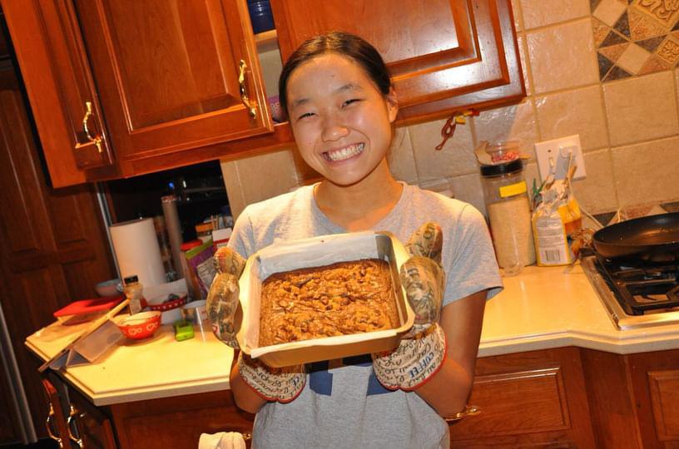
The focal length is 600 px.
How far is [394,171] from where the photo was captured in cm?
180

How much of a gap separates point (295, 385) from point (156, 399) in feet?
1.94

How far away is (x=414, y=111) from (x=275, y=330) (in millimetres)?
841

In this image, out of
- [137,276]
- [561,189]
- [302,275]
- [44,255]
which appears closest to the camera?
[302,275]

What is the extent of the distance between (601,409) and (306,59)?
0.88 metres

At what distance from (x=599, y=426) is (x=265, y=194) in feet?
3.71

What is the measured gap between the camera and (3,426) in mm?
3113

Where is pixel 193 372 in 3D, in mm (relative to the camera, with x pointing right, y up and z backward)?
(-328, -333, -1335)

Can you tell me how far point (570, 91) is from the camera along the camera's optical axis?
1.67 meters

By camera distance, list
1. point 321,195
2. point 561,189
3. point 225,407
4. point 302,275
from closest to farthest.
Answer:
1. point 302,275
2. point 321,195
3. point 225,407
4. point 561,189

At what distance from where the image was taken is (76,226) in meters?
2.95

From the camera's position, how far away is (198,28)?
1.43 m

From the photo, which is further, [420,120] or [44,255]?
[44,255]

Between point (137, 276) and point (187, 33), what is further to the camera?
point (137, 276)

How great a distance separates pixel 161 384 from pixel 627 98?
142 centimetres

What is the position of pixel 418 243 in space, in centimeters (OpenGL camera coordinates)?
(11, -2, -79)

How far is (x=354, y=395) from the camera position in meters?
0.97

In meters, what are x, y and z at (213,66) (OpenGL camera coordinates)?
(-0.30, 0.38, -1.44)

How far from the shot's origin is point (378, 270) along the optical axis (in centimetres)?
85

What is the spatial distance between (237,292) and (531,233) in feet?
3.50

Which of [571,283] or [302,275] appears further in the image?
[571,283]

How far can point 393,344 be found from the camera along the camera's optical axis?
2.26ft

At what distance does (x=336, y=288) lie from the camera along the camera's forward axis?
828 millimetres
